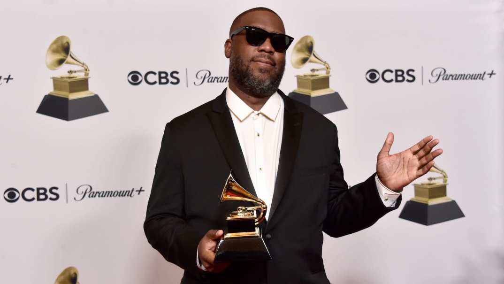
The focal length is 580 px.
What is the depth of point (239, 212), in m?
1.786
